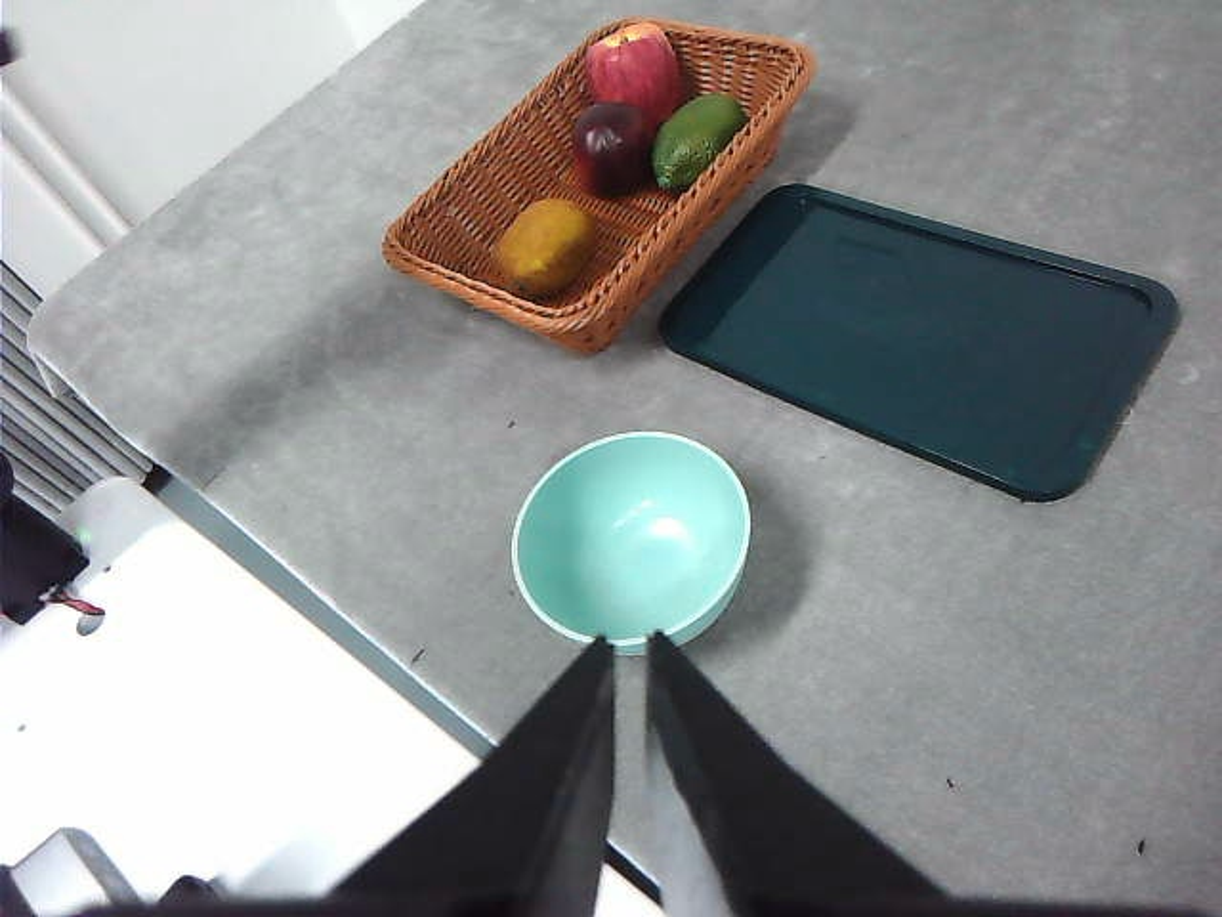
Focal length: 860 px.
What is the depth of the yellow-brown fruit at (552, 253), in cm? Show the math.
True span ≈ 5.4 cm
Edge pixels: (514, 222), (578, 274)
Apparent span = √((578 − 514)² + (274 − 222)²) = 82 px
Depth = focal length × true span / apparent span = 860 × 5.4 / 82 = 56.6 cm
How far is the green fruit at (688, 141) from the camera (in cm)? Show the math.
True span ≈ 7.7 cm
Edge pixels: (655, 180), (730, 95)
Apparent span = √((730 − 655)² + (180 − 95)²) = 113 px
Depth = focal length × true span / apparent span = 860 × 7.7 / 113 = 58.6 cm
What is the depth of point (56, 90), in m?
1.226
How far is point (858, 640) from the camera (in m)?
0.419
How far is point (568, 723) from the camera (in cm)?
9.4
